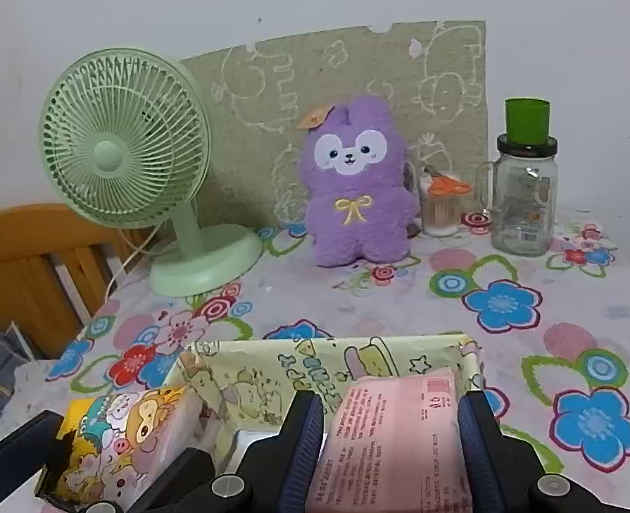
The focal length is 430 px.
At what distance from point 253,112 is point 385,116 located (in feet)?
0.64

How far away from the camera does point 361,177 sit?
511mm

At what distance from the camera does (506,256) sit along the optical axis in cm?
49.2

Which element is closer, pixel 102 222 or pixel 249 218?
pixel 102 222

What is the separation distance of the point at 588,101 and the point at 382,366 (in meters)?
0.51

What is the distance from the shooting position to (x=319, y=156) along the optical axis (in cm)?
53.8

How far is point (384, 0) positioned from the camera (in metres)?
0.50

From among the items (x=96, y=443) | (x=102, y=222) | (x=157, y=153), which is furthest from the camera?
(x=102, y=222)

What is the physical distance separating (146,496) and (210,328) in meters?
0.39

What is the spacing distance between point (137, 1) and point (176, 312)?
0.47 m

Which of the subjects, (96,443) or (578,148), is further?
(578,148)

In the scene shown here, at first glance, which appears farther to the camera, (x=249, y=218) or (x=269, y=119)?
(x=249, y=218)

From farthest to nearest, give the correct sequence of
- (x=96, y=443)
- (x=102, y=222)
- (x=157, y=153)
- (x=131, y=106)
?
1. (x=102, y=222)
2. (x=157, y=153)
3. (x=131, y=106)
4. (x=96, y=443)

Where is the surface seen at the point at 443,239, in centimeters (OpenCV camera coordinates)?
(16.7, -2.3, 55.0)

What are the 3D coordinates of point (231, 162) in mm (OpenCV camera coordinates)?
(-131, -145, 654)

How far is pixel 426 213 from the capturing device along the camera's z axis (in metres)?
0.55

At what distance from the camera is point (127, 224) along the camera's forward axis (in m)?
0.50

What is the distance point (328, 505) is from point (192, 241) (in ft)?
1.74

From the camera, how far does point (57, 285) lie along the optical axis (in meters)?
0.84

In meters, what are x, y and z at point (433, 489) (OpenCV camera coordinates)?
(0.027, 0.055, 0.089)

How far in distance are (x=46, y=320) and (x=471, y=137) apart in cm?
96.2

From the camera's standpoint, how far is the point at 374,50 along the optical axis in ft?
1.76

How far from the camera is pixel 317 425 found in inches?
4.47
